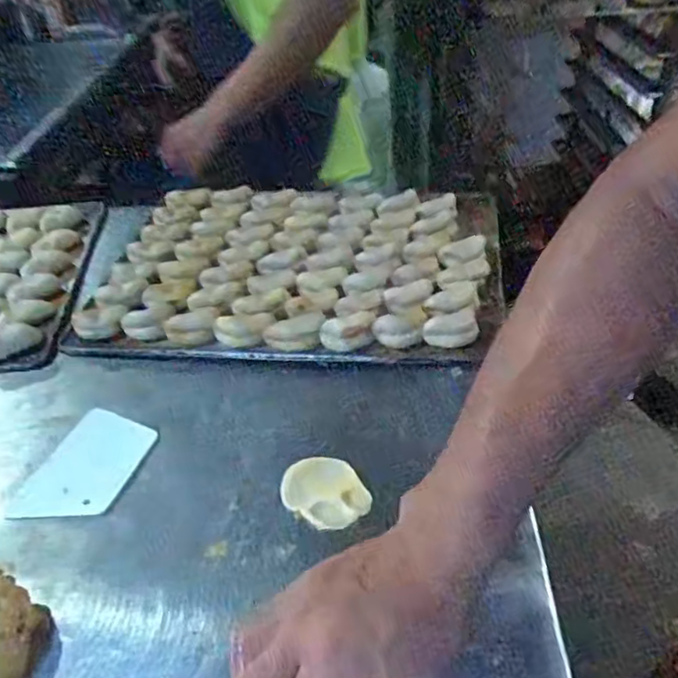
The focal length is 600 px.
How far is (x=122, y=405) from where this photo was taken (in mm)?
551

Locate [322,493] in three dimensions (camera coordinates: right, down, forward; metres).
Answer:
(-0.012, 0.116, 0.451)

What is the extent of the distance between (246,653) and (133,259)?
52.1cm

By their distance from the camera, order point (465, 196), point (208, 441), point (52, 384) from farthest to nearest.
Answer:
point (465, 196) → point (52, 384) → point (208, 441)

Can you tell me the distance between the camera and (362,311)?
585 millimetres

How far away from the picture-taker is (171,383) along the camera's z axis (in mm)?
566

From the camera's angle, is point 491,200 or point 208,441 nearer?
point 208,441

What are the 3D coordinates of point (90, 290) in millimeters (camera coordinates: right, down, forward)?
(-280, -55, 677)

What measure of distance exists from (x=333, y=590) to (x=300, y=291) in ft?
1.205

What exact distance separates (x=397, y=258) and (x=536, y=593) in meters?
0.379

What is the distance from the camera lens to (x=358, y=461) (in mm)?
481

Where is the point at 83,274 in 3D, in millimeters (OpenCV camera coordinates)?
(-304, -76, 710)

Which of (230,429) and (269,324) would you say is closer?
(230,429)

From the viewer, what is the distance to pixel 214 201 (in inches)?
30.82

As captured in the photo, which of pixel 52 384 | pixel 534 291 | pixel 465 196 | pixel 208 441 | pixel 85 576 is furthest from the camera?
pixel 465 196

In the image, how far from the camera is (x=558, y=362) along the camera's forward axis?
356 mm

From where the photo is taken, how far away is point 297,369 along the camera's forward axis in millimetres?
568

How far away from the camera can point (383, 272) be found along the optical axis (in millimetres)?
639

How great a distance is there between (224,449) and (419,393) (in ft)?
0.570

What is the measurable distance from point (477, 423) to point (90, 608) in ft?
0.929

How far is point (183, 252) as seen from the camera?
28.50 inches

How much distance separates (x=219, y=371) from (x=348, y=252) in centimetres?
20.8

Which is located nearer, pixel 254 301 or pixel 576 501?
pixel 576 501
